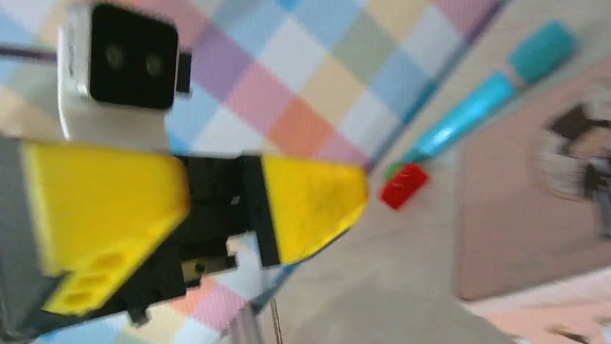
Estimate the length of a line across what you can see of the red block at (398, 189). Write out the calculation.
Physical size ≈ 6.2 cm
Edges: (386, 202), (420, 168)
Size in pixels = sqrt((420 - 386)^2 + (202 - 168)^2) = 48 px
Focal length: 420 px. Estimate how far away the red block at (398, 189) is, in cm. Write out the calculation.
Depth = focal length * physical size / size in pixels = 420 * 6.2 / 48 = 54.2 cm
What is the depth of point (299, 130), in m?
0.714
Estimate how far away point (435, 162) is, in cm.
55.3
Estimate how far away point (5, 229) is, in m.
0.114
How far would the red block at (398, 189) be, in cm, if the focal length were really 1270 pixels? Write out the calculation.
Depth = focal length * physical size / size in pixels = 1270 * 6.2 / 48 = 164.0 cm
